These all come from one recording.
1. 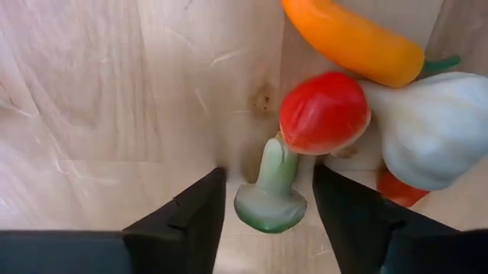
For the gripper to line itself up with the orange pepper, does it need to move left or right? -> right
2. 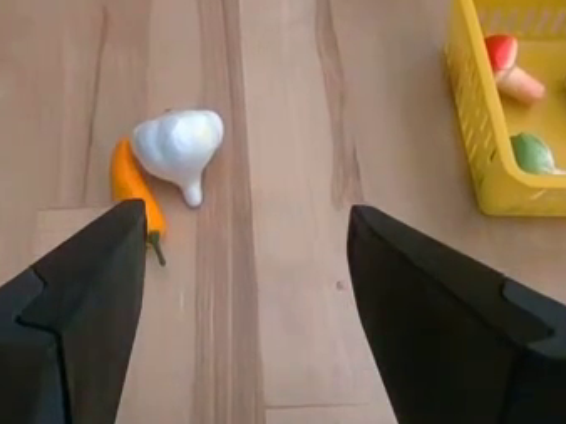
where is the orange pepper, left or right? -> left
